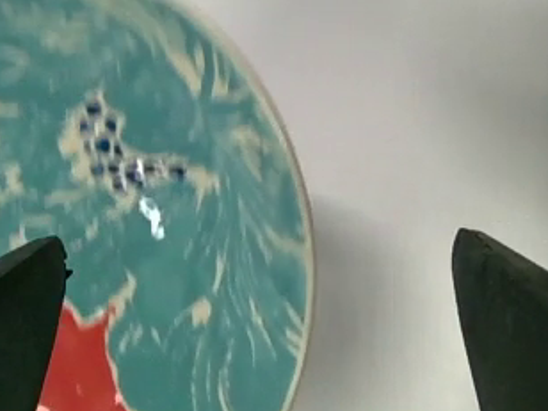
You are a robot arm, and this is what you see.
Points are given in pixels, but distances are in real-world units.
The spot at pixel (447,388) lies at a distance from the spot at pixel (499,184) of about 8.9 cm.
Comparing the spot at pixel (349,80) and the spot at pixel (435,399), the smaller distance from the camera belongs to the spot at pixel (435,399).
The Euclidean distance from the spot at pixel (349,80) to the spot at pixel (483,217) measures 11.1 cm.
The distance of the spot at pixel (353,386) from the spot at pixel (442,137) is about 12.2 cm.
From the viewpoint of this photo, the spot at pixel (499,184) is 30.0 cm away.
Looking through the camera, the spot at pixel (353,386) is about 32.8 cm away.
